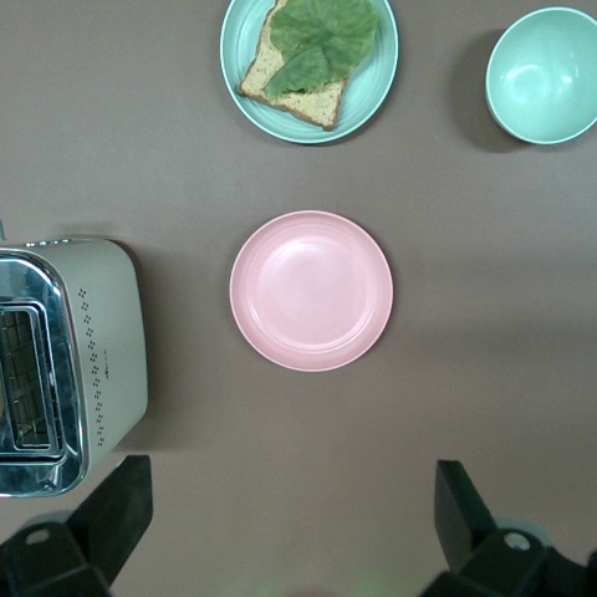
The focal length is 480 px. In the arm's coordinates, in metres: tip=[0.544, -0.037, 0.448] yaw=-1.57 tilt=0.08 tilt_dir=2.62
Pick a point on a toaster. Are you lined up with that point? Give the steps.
Toaster: at (36, 361)
Spot straight below the gripper: (330, 297)
Gap right in the image ≈ -0.277 m
Gap up in the image ≈ -0.034 m
Image right, in the arm's axes = (cos(yaw), sin(yaw)) = (cos(-1.57), sin(-1.57)) = (0.001, -1.000)
Image up, in the arm's axes = (-sin(yaw), cos(yaw)) = (1.000, 0.001)
Move = gap right * image right + gap up * image up = -0.277 * (0.001, -1.000) + (-0.034) * (1.000, 0.001) = (-0.034, 0.277) m
Goal = tip + move = (0.544, -0.037) + (-0.034, 0.277) = (0.510, 0.240) m
Length of the move = sqrt((-0.034)^2 + 0.277^2) = 0.279 m
Lined up (within 0.02 m)? 0.279 >= 0.02, so no
